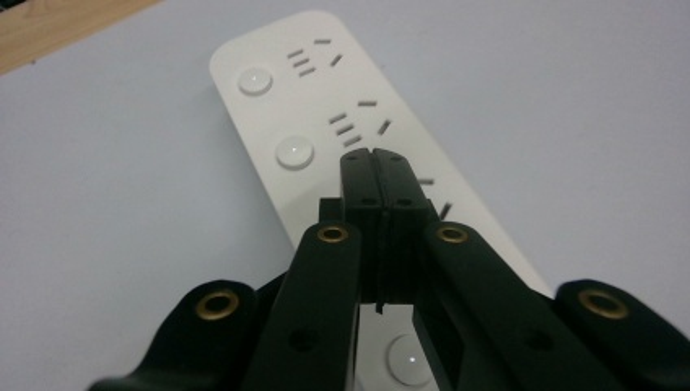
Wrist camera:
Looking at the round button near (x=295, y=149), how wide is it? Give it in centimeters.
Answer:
1.5
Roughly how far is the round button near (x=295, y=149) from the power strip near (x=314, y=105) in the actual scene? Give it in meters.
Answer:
0.024
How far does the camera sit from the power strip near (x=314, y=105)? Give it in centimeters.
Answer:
15.0
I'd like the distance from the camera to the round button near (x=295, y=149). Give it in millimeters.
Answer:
140
